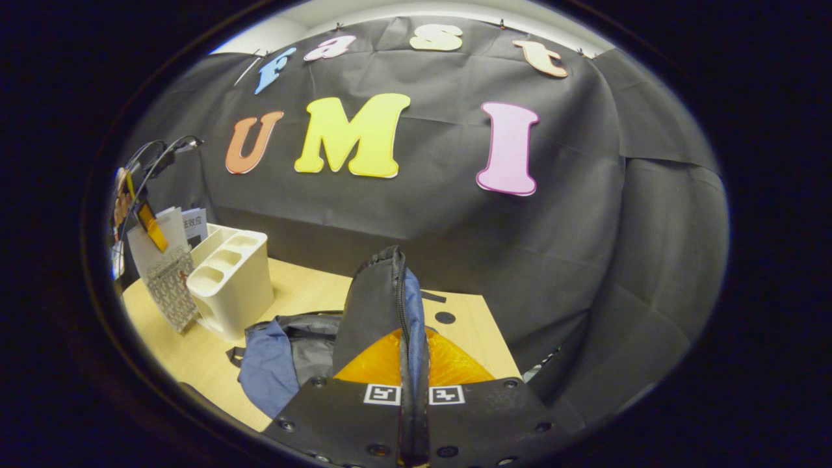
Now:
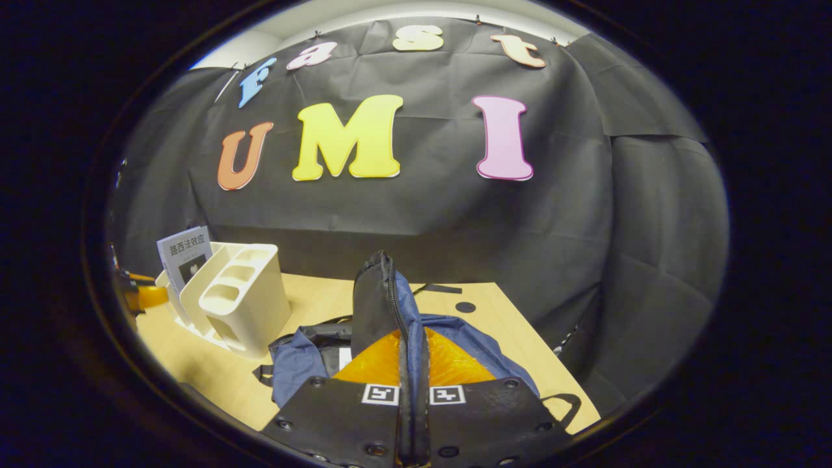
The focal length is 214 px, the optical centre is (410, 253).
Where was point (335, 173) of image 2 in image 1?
[335, 168]
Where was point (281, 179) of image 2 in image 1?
[284, 168]
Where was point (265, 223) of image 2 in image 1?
[264, 210]
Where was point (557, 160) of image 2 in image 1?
[564, 178]
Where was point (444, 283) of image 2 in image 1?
[430, 290]
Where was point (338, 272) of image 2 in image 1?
[328, 265]
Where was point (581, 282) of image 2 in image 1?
[570, 306]
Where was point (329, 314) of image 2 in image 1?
[309, 307]
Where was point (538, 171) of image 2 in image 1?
[542, 187]
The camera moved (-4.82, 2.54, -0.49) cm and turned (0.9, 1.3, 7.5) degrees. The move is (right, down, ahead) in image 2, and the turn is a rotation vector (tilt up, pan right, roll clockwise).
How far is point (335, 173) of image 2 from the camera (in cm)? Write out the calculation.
Same point in image 1: (335, 168)
Lens distortion: too large to triangulate
Estimated depth: about 56.5 cm
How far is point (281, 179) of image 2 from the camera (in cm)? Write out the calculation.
Same point in image 1: (284, 168)
Lens distortion: too large to triangulate
Estimated depth: about 57.5 cm
